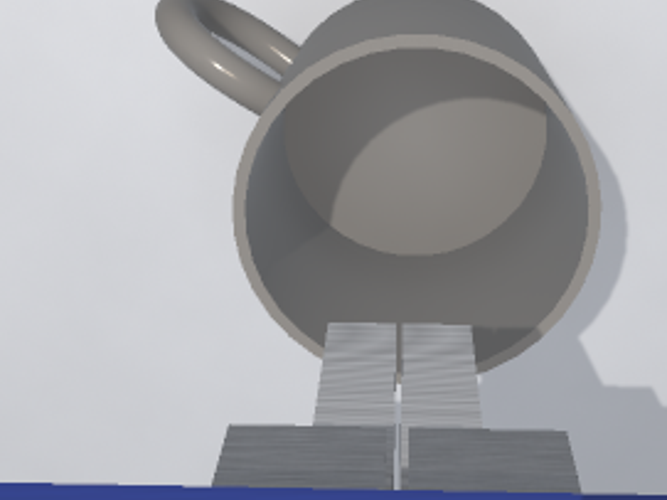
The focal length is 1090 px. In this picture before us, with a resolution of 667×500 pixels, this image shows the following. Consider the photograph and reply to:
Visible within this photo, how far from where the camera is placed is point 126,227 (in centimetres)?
35.7

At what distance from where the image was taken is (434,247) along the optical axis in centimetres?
34.8

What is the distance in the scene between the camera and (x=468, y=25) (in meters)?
0.27

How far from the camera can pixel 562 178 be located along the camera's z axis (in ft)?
0.98

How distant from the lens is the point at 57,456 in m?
0.39

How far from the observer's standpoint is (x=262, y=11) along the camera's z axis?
0.33m

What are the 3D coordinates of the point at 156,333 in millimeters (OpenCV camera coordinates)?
(-59, 28, 370)

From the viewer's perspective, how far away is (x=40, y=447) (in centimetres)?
38.8

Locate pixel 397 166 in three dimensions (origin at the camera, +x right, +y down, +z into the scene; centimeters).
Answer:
(2.0, -2.6, 34.0)

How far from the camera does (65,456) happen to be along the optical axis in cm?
38.9
